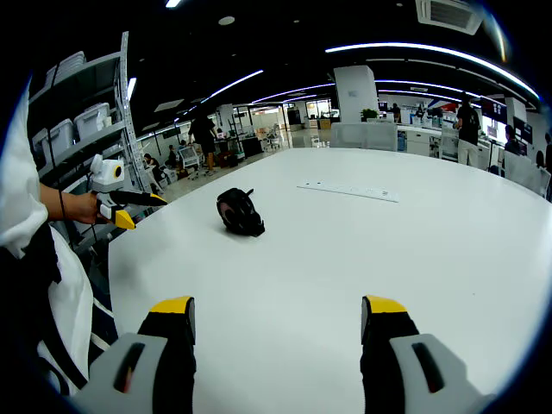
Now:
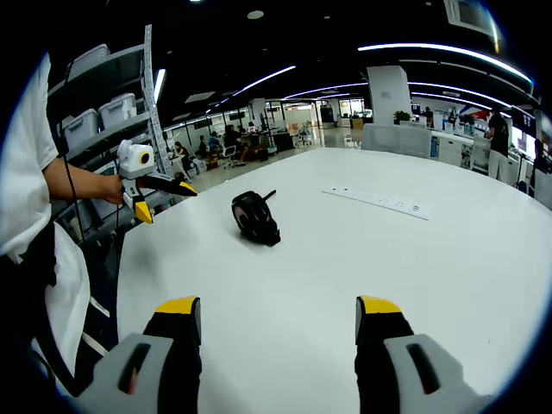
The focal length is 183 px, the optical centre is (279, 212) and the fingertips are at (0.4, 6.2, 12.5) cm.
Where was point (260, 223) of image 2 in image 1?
[245, 216]
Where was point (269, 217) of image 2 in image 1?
[253, 210]
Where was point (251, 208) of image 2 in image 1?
[236, 202]
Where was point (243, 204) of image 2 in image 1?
[229, 200]
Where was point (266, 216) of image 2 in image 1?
[251, 209]
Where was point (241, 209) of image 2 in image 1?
[226, 204]
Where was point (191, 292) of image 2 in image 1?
[185, 293]
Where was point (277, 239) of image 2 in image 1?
[262, 230]
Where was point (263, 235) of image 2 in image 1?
[249, 228]
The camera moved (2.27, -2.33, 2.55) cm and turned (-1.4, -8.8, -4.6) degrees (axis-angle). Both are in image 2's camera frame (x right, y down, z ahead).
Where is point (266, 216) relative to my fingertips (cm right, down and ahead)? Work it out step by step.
In image 1: (251, 209)
Lens distortion: too large to triangulate
Depth by eye ≈ 32.2 cm
Right of the camera ≈ -2.2 cm
Down from the camera ≈ 0.5 cm
Offset = (right, down, depth) − fingertips = (-2.2, 0.5, 32.2) − (0.4, 6.2, 12.5) = (-2.6, -5.7, 19.7) cm
Is that point where the fingertips would close? no
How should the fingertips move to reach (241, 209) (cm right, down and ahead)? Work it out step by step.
In image 1: (226, 204)
Lens distortion: small
With the camera's turn undone = (226, 204) rotated by (1.4, 8.8, 4.6) degrees = (256, 197)
Shift in x = 256 − 241 = 15 px
Pixels from centre = 256 − 279 = -23 px
Depth = (focal length × move right − pixels from centre × move ahead) ÷ shift = (183 × 2.27 − (-23) × 2.55) ÷ 15 = (415.41 − (-58.65)) ÷ 15 = 474.06 ÷ 15 = 31.6 cm
Right of the camera ≈ -6.7 cm
Down from the camera ≈ -0.7 cm
Offset = (right, down, depth) − fingertips = (-6.7, -0.7, 31.6) − (0.4, 6.2, 12.5) = (-7.1, -6.9, 19.1) cm
Is that point where the fingertips would close? no
